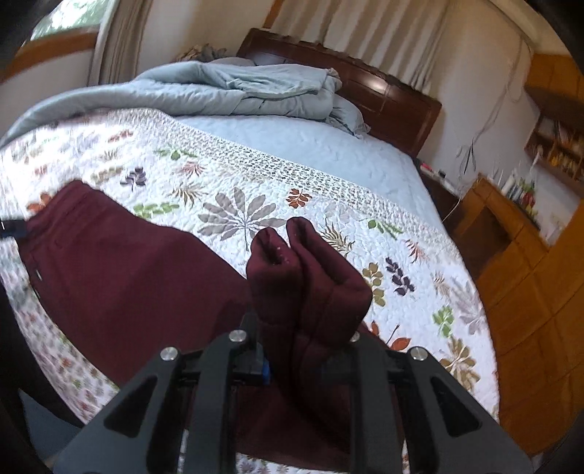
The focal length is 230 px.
pixel of the headboard:
(383,98)
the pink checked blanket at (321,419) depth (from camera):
Pink checked blanket not visible.
sensor-to-surface at (335,78) distance:
1.272 m.
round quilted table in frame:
No.
the surface at (400,269)/the surface at (182,346) closer to camera:
The surface at (182,346).
